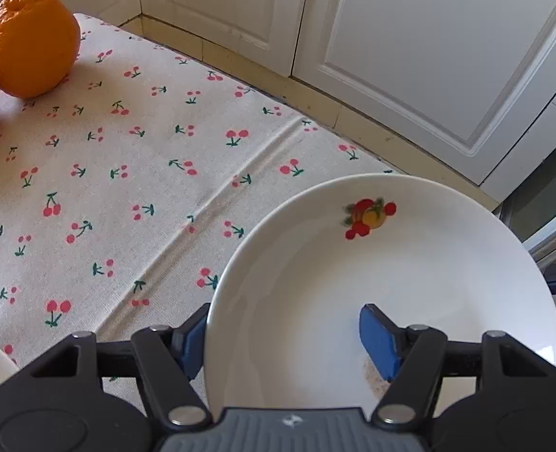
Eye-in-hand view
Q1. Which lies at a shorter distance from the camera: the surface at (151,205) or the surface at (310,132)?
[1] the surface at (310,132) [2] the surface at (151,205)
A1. [2] the surface at (151,205)

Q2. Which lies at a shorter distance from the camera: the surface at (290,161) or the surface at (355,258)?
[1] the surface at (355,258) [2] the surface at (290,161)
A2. [1] the surface at (355,258)

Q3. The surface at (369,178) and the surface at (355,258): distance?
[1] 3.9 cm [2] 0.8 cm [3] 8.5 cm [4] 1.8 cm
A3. [1] 3.9 cm

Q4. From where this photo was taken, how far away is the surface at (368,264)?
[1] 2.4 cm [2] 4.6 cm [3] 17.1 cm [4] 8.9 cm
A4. [3] 17.1 cm

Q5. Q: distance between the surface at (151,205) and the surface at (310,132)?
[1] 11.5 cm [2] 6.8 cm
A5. [1] 11.5 cm

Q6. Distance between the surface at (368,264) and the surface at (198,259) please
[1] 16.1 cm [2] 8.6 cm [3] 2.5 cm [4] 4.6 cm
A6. [2] 8.6 cm

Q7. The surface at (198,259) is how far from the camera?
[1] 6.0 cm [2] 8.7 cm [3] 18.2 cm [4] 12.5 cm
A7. [3] 18.2 cm

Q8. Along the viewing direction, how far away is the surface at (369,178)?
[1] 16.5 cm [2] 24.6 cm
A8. [1] 16.5 cm

